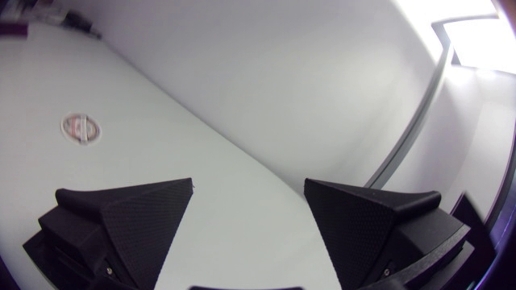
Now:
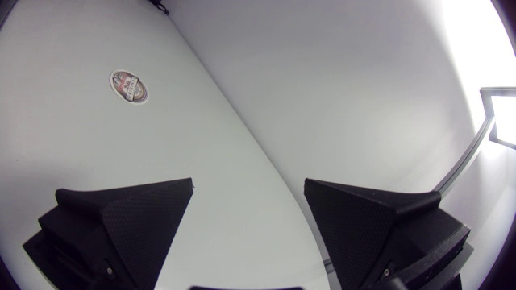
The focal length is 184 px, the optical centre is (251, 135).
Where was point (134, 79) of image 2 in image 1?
[83, 118]
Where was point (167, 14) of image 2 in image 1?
[99, 38]
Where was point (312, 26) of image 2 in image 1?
[244, 7]
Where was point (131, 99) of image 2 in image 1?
[85, 139]
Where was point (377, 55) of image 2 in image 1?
[317, 17]
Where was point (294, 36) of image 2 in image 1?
[228, 22]
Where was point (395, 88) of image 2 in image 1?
[343, 43]
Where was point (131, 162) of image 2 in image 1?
hidden
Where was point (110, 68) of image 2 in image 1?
[59, 116]
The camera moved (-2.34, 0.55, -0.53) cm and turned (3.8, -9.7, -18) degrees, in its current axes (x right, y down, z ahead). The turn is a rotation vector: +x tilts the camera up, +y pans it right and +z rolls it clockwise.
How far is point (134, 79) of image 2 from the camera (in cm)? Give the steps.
Same point in image 1: (83, 118)
Lens distortion: too large to triangulate
Depth by eye ≈ 32.9 cm
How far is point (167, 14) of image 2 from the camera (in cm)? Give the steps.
Same point in image 1: (99, 38)
Lens distortion: too large to triangulate
Depth by eye ≈ 86.6 cm
